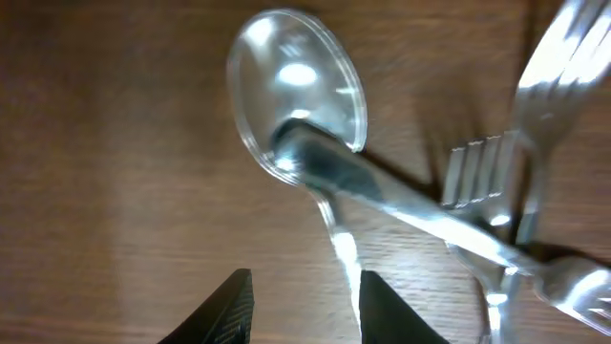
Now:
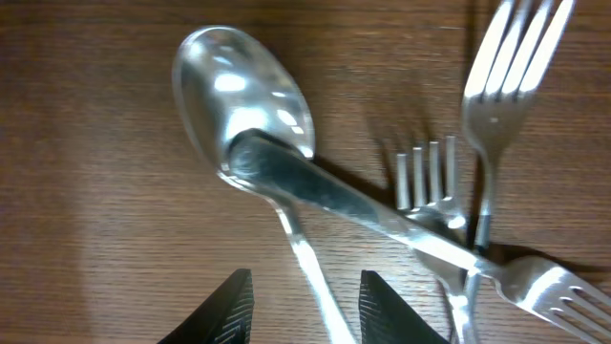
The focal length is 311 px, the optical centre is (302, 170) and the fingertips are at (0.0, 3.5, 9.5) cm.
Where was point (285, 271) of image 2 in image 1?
[321, 264]
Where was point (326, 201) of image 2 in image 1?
[367, 193]
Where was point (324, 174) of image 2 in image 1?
[367, 166]
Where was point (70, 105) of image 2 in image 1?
[112, 90]
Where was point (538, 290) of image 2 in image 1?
[578, 291]
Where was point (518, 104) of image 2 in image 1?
[572, 102]
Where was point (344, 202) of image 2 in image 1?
[384, 194]
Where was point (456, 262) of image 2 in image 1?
[495, 258]
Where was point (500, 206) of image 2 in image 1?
[547, 205]
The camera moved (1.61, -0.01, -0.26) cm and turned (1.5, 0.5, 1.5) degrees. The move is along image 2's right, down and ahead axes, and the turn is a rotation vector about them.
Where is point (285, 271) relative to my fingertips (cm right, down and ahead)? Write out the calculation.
Same point in image 1: (321, 264)
Lens distortion: small
Corrected for the turn = (321, 264) rotated by (-1.5, -0.5, -1.5) degrees = (321, 272)
Disparity in x = 321 − 285 = 36 px
Pixels from centre = 321 − 302 = 19 px
Depth = (focal length × move right − pixels from centre × move ahead) ÷ disparity = (311 × 1.61 − 19 × (-0.26)) ÷ 36 = (500.71 − (-4.94)) ÷ 36 = 505.65 ÷ 36 = 14.0 cm
Right of the camera = (x − centre x) × depth ÷ focal length = (285 − 302) × 14.0 ÷ 311 = -0.8 cm
Down from the camera = (y − centre y) × depth ÷ focal length = (271 − 170) × 14.0 ÷ 311 = 4.5 cm
Offset = (right, down, depth) − fingertips = (-0.8, 4.5, 14.0) − (0.0, 3.5, 9.5) = (-0.8, 1.0, 4.5) cm
Between the fingers? no
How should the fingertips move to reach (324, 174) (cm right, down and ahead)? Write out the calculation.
Same point in image 1: (367, 166)
Lens distortion: small
Corrected for the turn = (367, 166) rotated by (-1.5, -0.5, -1.5) degrees = (364, 172)
Disparity in x = 364 − 324 = 40 px
Pixels from centre = 364 − 302 = 62 px
Depth = (focal length × move right − pixels from centre × move ahead) ÷ disparity = (311 × 1.61 − 62 × (-0.26)) ÷ 40 = (500.71 − (-16.12)) ÷ 40 = 516.83 ÷ 40 = 12.9 cm
Right of the camera = (x − centre x) × depth ÷ focal length = (324 − 302) × 12.9 ÷ 311 = 0.9 cm
Down from the camera = (y − centre y) × depth ÷ focal length = (174 − 170) × 12.9 ÷ 311 = 0.2 cm
Offset = (right, down, depth) − fingertips = (0.9, 0.2, 12.9) − (0.0, 3.5, 9.5) = (0.9, -3.3, 3.4) cm
Between the fingers? no
